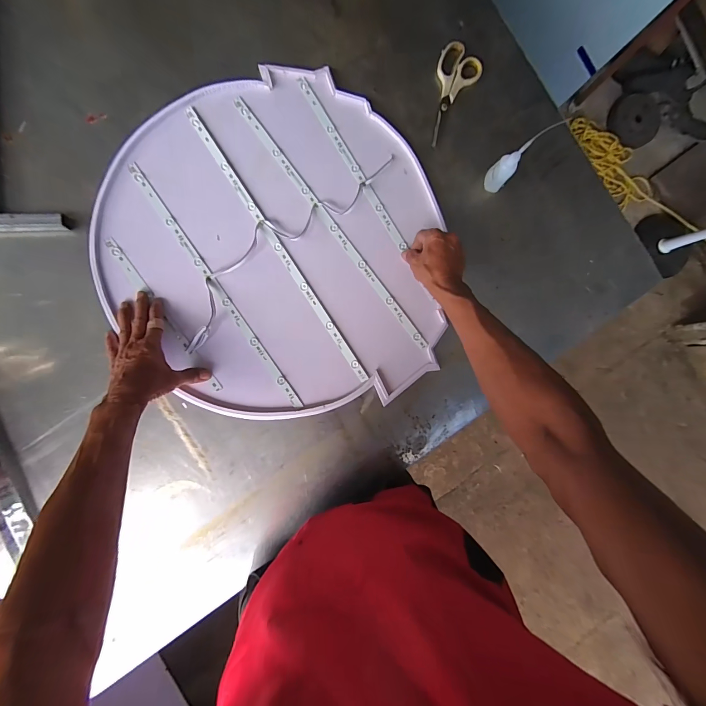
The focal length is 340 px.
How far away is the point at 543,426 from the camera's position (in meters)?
0.34

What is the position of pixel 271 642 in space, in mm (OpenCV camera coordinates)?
(-75, 267, 312)

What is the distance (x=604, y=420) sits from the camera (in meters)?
1.54

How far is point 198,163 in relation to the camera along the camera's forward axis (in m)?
0.55

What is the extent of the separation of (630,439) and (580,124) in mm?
1433

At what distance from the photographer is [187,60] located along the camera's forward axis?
54.9cm

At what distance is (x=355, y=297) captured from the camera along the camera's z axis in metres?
0.57

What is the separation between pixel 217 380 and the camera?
21.45 inches

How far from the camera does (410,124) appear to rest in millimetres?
598

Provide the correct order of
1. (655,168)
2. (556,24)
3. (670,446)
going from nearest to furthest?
(556,24), (670,446), (655,168)

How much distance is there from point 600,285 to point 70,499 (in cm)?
83.8

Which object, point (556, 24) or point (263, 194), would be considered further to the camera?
point (556, 24)

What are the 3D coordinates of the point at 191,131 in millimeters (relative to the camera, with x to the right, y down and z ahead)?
(-259, -355, 542)

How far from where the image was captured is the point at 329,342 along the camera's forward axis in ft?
1.85

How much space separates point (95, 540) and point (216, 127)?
58.9 centimetres

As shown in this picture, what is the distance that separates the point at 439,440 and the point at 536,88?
27.16 inches

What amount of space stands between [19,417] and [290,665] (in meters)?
0.54

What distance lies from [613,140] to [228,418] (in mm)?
1992

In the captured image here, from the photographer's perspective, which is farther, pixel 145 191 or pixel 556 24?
pixel 556 24

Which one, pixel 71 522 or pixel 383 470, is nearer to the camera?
pixel 71 522

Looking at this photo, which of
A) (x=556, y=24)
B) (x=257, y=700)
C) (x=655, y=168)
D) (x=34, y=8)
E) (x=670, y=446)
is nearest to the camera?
(x=257, y=700)

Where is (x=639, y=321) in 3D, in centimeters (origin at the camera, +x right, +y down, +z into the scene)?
(123.9, -13.4, 146.2)

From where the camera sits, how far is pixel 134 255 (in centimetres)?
53.3
